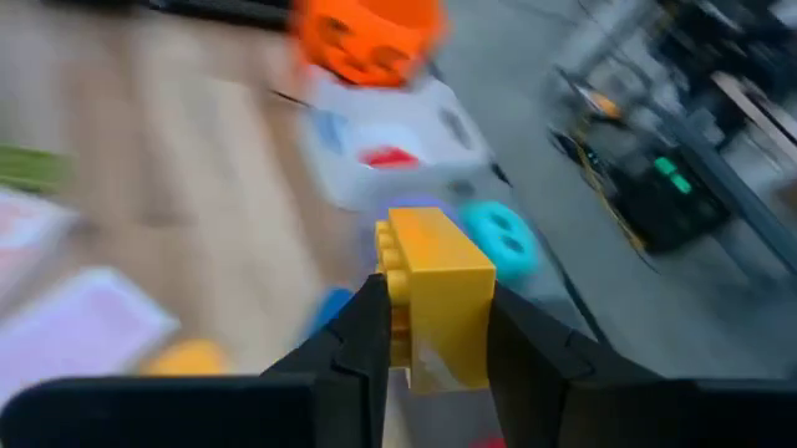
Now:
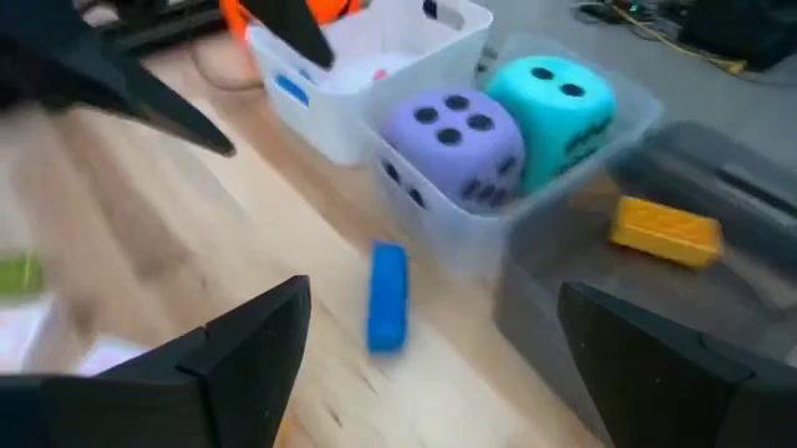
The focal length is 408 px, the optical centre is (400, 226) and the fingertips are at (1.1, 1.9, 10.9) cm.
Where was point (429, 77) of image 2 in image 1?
[426, 183]
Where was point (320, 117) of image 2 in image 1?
[339, 171]
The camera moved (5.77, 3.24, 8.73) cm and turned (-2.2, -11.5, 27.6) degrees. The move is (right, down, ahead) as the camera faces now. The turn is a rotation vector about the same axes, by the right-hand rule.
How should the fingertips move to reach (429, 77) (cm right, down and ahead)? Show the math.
Same point in image 1: (426, 183)
Lens distortion: small
With the camera's turn undone = (426, 183) rotated by (2.2, 11.5, -27.6) degrees = (480, 139)
Parallax in y = 139 - 77 = 62 px
Pixels from centre = 139 - 226 = -87 px
Depth = (focal length * move down - pixels from centre * move ahead) / parallax = (408 * 3.24 - (-87) * 8.73) / 62 = (1321.92 - (-759.51)) / 62 = 2081.43 / 62 = 33.6 cm
Right of the camera = (x - centre x) * depth / focal length = (429 - 400) * 33.6 / 408 = 2.4 cm
Down from the camera = (y - centre y) * depth / focal length = (77 - 226) * 33.6 / 408 = -12.3 cm
Offset = (right, down, depth) - fingertips = (2.4, -12.3, 33.6) - (1.1, 1.9, 10.9) = (1.3, -14.2, 22.7) cm
Would the fingertips close on that exact spot? no
